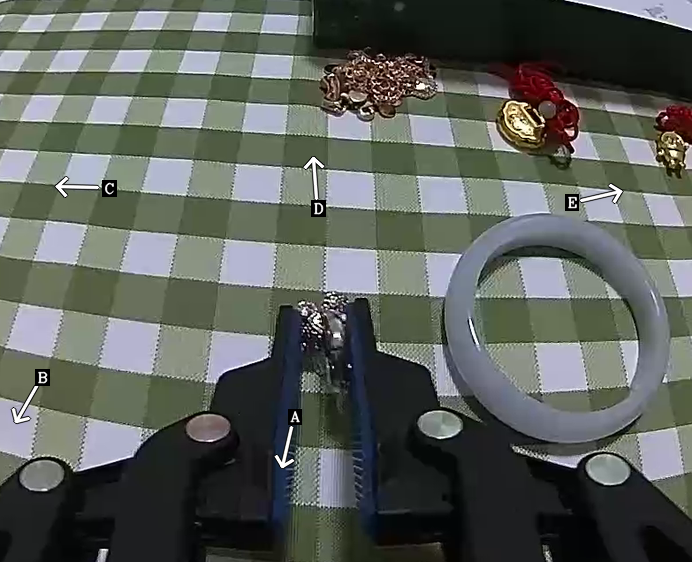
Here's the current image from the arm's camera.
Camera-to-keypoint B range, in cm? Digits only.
11.9
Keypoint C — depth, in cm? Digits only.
15.7
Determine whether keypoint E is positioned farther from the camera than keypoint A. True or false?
True
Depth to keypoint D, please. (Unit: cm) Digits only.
17.2
